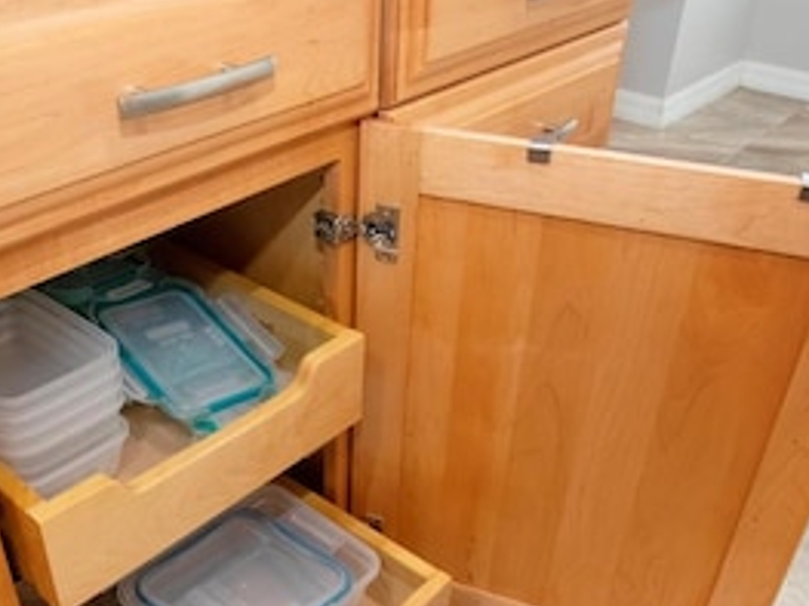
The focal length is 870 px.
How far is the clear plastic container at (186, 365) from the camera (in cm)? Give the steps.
Edges: (125, 298), (243, 413)
True size ≈ 17.7 cm
Size in the image = √((243 − 125)² + (413 − 298)²) = 165 px
Depth = focal length × true size ÷ size in the image = 870 × 17.7 ÷ 165 = 93.3 cm
